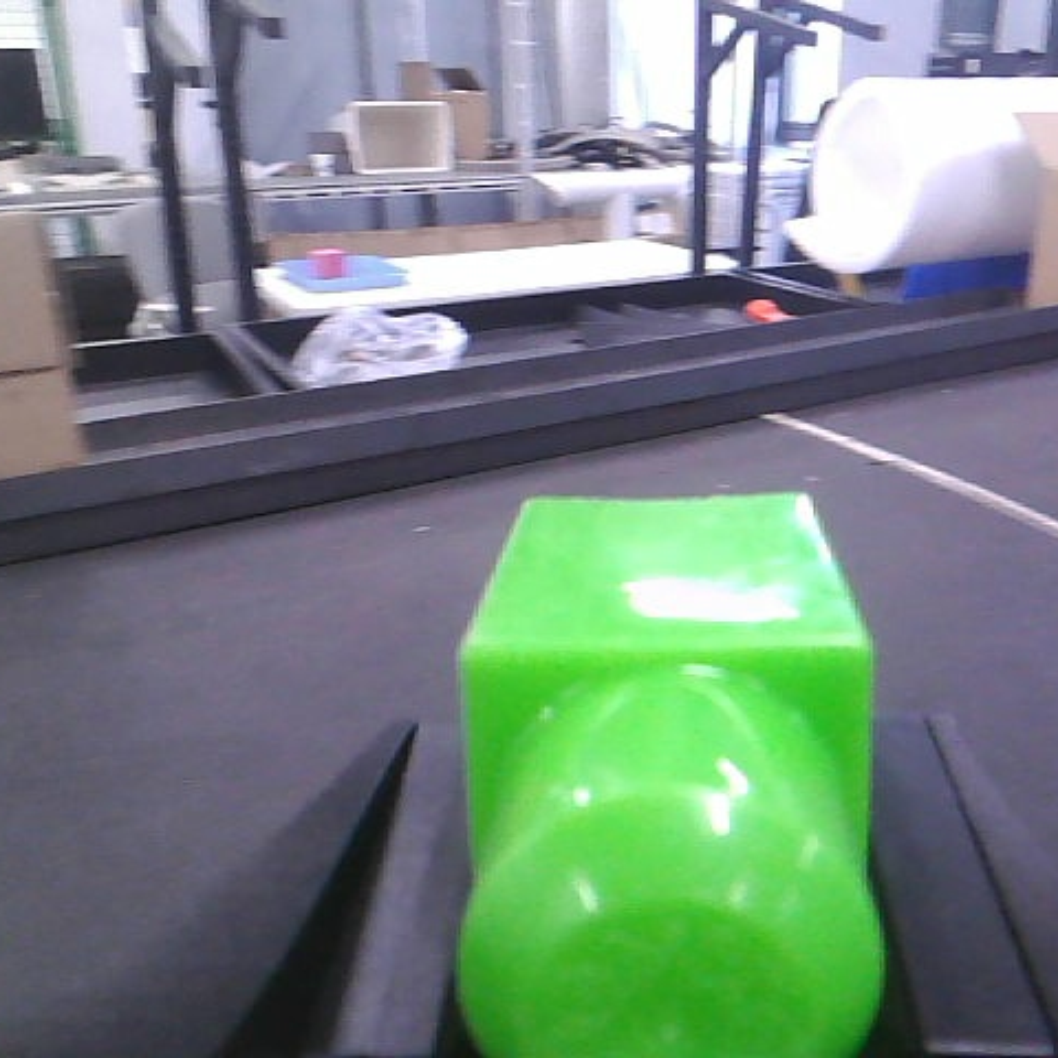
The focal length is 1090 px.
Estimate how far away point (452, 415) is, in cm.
111.7
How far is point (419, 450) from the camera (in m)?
1.118
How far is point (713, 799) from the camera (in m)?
0.083
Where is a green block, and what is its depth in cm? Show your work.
Pixel: (668, 651)
Endpoints: (470, 776), (869, 776)
Size in the image = 869 - 470 = 399 px
Real size ≈ 3.5 cm
Distance from the camera = focal length * real size / size in the image = 1090 * 3.5 / 399 = 9.6 cm
